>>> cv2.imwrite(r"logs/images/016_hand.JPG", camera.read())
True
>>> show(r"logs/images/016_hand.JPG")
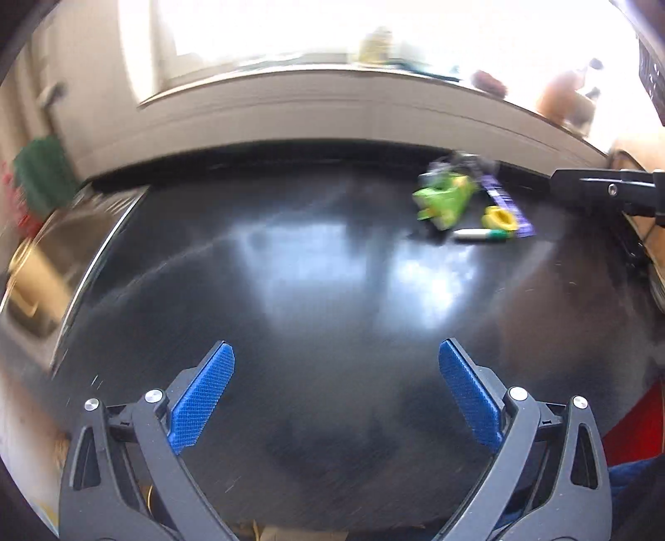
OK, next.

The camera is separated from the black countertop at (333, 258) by twelve inches.
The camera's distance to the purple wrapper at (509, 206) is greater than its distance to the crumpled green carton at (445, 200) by two inches.
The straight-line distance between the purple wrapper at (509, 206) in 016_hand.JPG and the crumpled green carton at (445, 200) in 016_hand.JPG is seven inches.
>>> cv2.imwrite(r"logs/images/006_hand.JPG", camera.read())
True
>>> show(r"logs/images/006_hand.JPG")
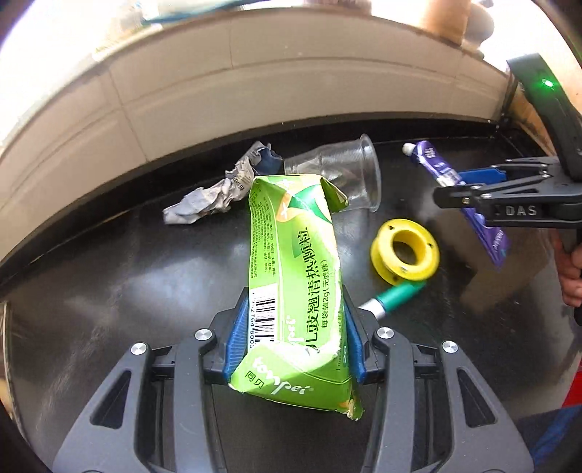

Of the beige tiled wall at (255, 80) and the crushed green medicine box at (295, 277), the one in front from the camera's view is the crushed green medicine box.
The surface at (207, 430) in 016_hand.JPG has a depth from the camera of seven inches.
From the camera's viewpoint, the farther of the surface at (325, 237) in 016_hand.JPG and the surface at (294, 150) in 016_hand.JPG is the surface at (294, 150) in 016_hand.JPG.
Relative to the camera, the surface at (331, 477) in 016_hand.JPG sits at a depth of six inches.
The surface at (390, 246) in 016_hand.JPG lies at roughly twelve inches from the camera.
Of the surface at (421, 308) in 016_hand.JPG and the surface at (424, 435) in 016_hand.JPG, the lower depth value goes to the surface at (424, 435) in 016_hand.JPG.
